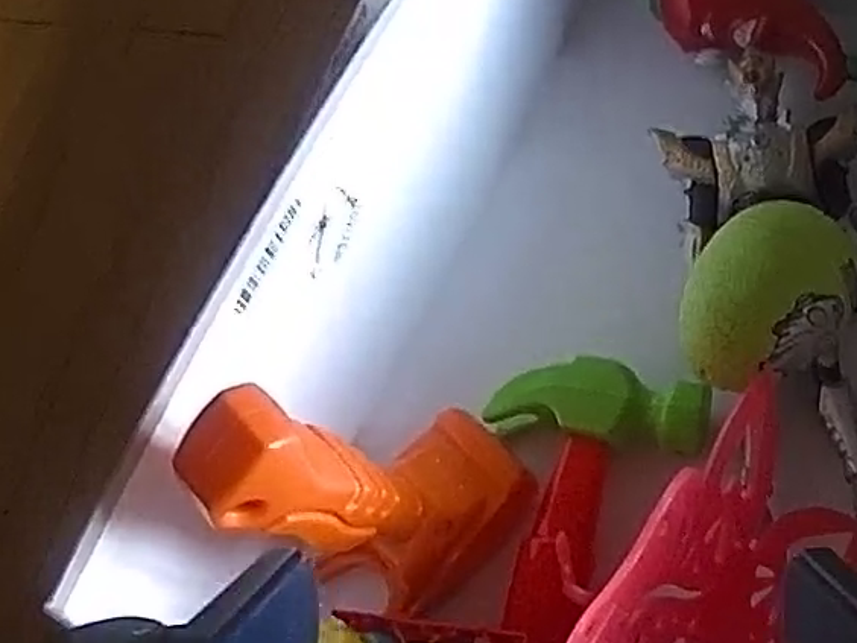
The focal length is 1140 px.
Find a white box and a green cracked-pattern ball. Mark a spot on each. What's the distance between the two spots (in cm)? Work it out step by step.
White box: at (474, 213), depth ≈ 42.8 cm
Green cracked-pattern ball: at (778, 254), depth ≈ 33.2 cm
Gap in the image plane ≈ 9.9 cm
Depth gap = 42.8 - 33.2 = 9.6 cm
Straight-line distance = √(gap in the image plane² + depth gap²) = √(9.9² + 9.6²) = 13.8 cm
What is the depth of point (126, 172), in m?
0.869
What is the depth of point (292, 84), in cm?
87.1
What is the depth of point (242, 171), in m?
0.842
